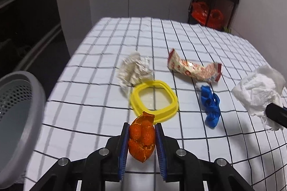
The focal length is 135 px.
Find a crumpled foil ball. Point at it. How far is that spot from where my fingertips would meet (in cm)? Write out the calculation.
Where the fingertips would meet: pixel (142, 128), depth: about 13.1 cm
Crumpled foil ball: pixel (134, 72), depth: about 21.2 cm
Forward = object depth - fingertip depth = 21.2 - 13.1 = 8.1 cm
Right of the fingertips: about -1.2 cm
Down from the fingertips: about -6.7 cm
Total distance = sqrt(forward^2 + right^2 + down^2) = sqrt(8.1^2 + (-1.2)^2 + (-6.7)^2) = 10.6 cm
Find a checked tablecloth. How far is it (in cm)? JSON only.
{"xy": [90, 113], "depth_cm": 19.2}
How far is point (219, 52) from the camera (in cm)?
34.6
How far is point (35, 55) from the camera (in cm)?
44.3
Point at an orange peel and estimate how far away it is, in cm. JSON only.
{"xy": [142, 139], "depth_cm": 10.4}
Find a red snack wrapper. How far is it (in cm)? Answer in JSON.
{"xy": [195, 70], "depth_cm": 23.3}
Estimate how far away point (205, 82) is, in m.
0.232
